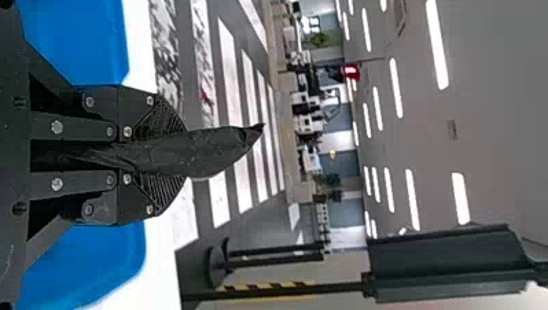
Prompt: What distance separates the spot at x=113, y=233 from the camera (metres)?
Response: The depth is 0.280 m.

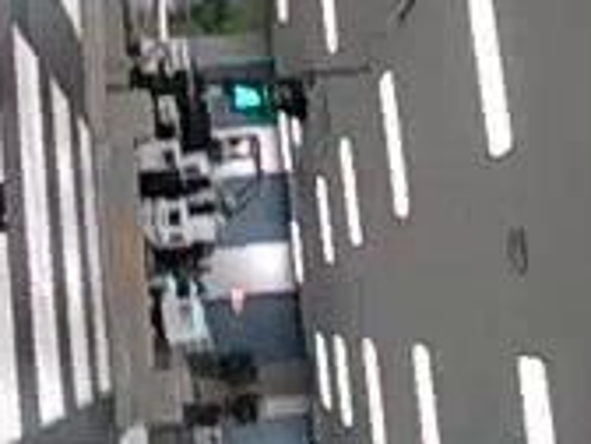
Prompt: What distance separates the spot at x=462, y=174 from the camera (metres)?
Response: The depth is 5.091 m.

